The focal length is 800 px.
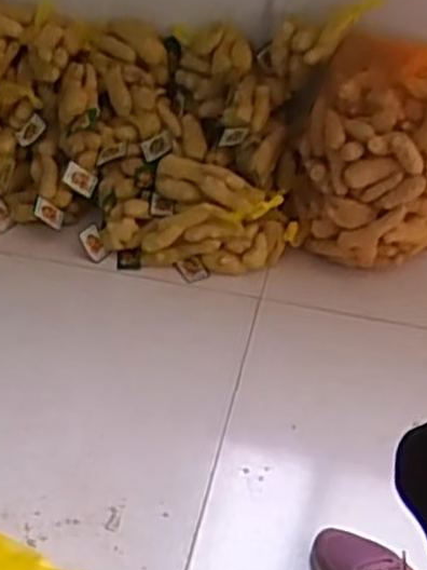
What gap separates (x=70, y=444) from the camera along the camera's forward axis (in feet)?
3.678

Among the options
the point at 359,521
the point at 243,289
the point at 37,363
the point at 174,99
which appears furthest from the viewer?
the point at 174,99

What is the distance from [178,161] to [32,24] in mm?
541

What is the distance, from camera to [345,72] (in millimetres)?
1541

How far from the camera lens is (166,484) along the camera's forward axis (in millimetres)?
1078

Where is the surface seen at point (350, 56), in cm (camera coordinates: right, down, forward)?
(23.3, -38.9, 151.7)

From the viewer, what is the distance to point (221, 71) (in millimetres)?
1605

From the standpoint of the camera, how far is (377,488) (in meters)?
1.103

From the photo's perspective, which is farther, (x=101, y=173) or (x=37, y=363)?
(x=101, y=173)

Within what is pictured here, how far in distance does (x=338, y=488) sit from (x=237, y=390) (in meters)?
0.233

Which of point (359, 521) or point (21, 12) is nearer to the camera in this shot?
point (359, 521)

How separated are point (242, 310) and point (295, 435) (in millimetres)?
292

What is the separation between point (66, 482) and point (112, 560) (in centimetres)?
14.9

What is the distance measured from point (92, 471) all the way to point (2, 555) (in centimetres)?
19.0

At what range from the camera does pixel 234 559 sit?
99.0cm

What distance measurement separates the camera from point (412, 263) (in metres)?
1.517

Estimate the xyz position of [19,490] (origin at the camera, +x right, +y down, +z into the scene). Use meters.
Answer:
(-0.264, 0.279, 1.041)

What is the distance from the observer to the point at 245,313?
1.393 m

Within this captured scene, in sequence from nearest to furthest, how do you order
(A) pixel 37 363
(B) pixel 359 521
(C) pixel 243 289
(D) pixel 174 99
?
(B) pixel 359 521 → (A) pixel 37 363 → (C) pixel 243 289 → (D) pixel 174 99

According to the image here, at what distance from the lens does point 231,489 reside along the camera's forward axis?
3.541ft

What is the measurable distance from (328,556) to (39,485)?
1.301 ft

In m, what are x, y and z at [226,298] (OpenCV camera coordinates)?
(0.021, 0.027, 1.439)
